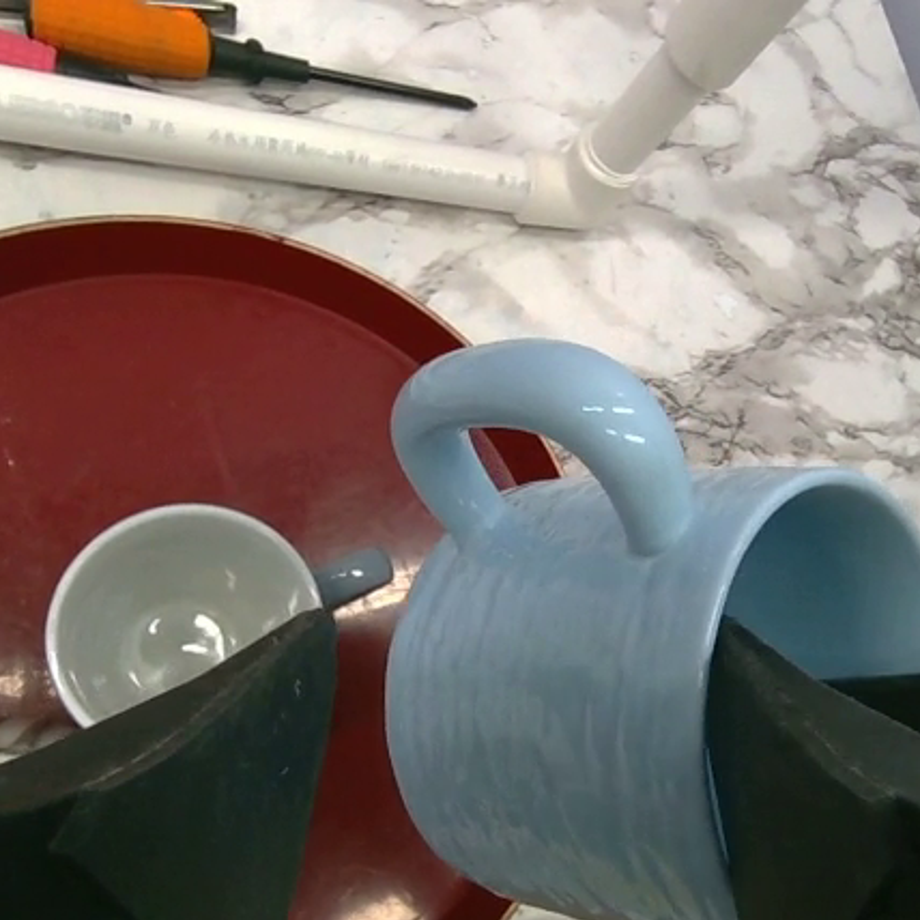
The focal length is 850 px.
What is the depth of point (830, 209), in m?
0.502
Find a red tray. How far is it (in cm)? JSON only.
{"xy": [65, 377], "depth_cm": 30.6}
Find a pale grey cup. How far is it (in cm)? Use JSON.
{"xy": [181, 585], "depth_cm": 23.7}
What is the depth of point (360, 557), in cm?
26.9
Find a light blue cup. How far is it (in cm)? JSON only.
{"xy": [557, 628], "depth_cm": 15.1}
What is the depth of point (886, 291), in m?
0.506
